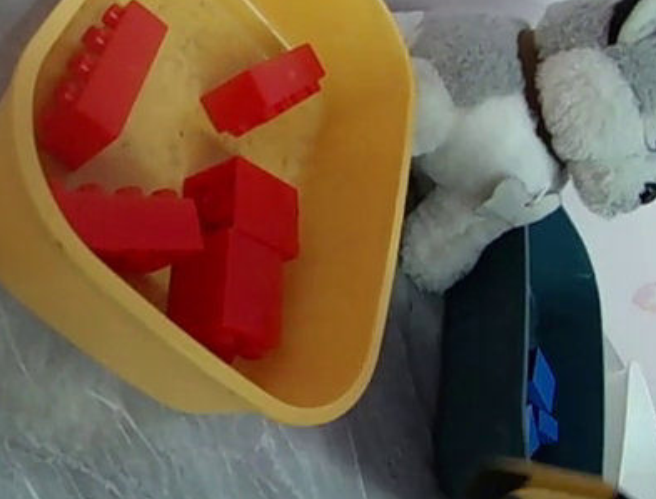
Prompt: how far away is the surface at column 488, row 212 from the camera in this shot
Round it.
Response: Looks like 15 inches.

Prompt: Which has the lower depth value, the surface at column 358, row 287 or the surface at column 583, row 317?
Response: Closer: the surface at column 358, row 287

Prompt: For this image, determine the depth of the surface at column 396, row 424. Round it.
Response: 15 inches.

Prompt: Is the surface at column 179, row 104 or the surface at column 571, row 164 the nearer one?
Response: The surface at column 179, row 104 is closer.

Prompt: camera to the surface at column 102, row 321 distance pls
Round it.
Response: Estimated at 8 inches.

